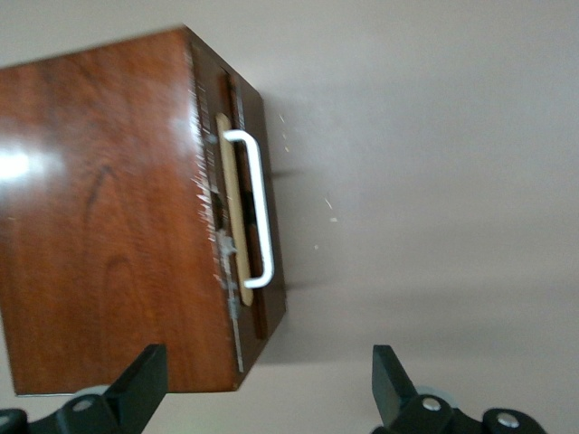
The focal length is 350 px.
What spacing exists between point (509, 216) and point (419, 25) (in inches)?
11.14

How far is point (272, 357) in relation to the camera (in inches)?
21.43

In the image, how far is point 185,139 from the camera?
0.318 metres

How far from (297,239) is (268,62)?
0.854ft

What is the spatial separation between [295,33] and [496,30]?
26.4cm

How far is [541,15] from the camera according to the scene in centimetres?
43.9

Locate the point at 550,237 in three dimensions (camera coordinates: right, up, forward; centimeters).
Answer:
(34.1, -2.2, 45.9)

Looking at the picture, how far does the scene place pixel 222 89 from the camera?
14.71 inches

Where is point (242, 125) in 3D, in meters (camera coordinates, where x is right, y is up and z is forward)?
(-0.059, 0.111, 0.407)

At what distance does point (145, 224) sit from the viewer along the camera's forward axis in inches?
13.13

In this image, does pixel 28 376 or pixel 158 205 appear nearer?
pixel 158 205

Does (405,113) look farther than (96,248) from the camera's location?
Yes

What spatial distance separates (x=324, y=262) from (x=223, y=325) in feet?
0.728

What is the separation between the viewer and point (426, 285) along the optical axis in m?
0.494

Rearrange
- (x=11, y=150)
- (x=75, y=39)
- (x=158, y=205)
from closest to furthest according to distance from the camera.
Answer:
(x=158, y=205)
(x=11, y=150)
(x=75, y=39)

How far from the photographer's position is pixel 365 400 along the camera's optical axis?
52.5cm

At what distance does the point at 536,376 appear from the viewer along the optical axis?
478 mm
